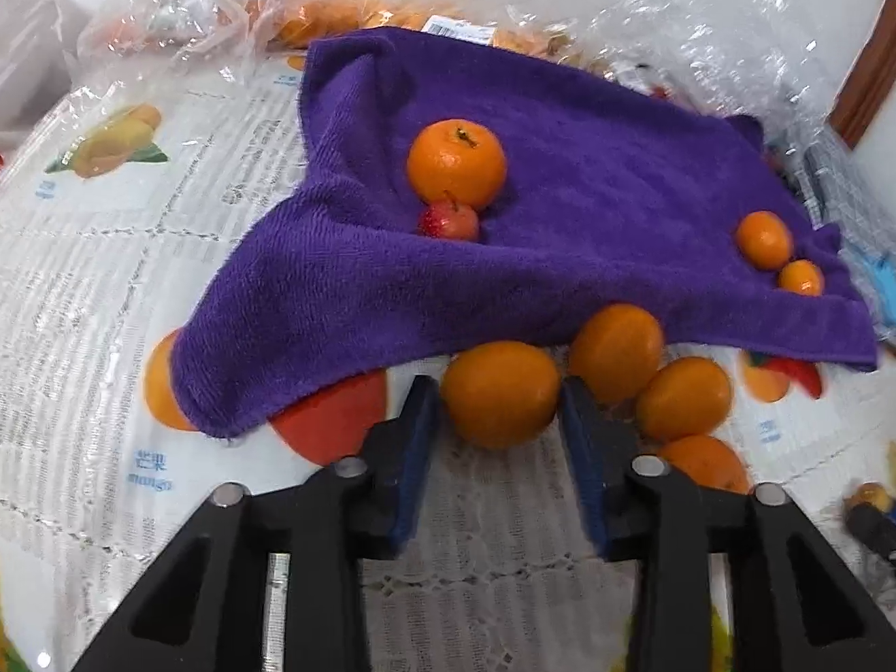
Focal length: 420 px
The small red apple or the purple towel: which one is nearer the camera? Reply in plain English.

I'd say the small red apple.

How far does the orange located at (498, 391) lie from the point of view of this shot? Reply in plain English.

Roughly 11.1 centimeters.

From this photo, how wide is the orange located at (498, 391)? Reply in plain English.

I'd estimate 3.3 centimeters.

